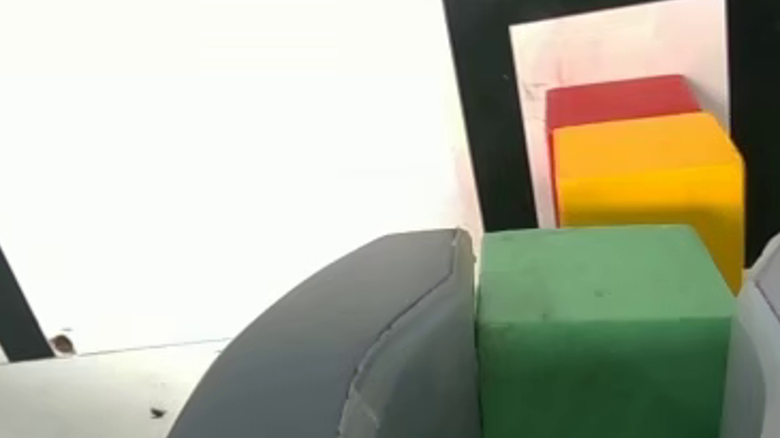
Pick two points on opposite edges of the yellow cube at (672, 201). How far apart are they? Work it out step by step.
Real size ≈ 4.0 cm
Edge pixels: (558, 201), (742, 201)
Size in the image = 742 − 558 = 184 px
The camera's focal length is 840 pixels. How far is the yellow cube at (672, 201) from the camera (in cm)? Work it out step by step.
Depth = focal length × real size ÷ size in the image = 840 × 4.0 ÷ 184 = 18.3 cm
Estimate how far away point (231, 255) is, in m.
0.287
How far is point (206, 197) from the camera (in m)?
0.277
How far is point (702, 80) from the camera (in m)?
0.246
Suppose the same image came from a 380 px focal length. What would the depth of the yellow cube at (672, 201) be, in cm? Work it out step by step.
Depth = focal length × real size ÷ size in the image = 380 × 4.0 ÷ 184 = 8.3 cm
